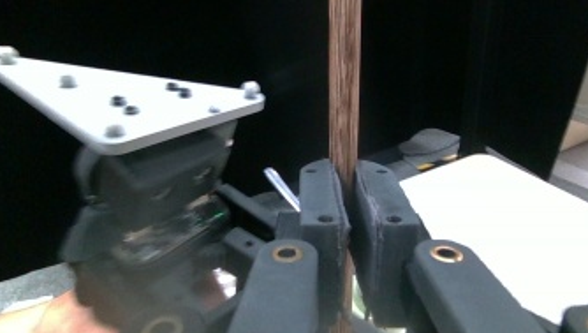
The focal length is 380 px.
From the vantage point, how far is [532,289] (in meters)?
0.362

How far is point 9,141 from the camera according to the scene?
1087 millimetres

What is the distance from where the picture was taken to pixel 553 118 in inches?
47.86

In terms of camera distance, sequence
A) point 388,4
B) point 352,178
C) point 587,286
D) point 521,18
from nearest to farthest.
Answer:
point 352,178, point 587,286, point 521,18, point 388,4

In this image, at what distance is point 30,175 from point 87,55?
1.307ft

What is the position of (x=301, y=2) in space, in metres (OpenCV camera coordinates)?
(0.028, -0.544, 1.270)

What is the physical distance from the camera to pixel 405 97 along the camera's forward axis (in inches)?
66.17

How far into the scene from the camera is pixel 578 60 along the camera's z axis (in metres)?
1.093

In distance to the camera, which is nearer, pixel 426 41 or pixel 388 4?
pixel 388 4

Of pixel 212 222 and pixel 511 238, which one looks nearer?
pixel 212 222

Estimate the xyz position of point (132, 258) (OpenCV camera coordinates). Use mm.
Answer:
(-61, 35, 148)

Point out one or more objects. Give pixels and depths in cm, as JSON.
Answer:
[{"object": "chopstick", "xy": [344, 64], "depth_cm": 9.1}]

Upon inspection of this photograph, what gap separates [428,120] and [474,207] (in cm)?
139.6

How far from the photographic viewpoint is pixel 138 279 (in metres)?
0.146

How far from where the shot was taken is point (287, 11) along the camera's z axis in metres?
1.263

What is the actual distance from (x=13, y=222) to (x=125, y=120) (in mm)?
1328

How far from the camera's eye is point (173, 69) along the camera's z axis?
1182 millimetres

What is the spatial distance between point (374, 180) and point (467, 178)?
503 millimetres
